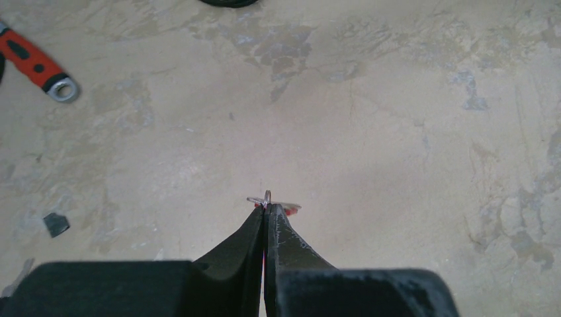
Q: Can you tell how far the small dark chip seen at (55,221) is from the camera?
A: 32.6 centimeters.
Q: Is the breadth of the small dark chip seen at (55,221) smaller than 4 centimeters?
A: Yes.
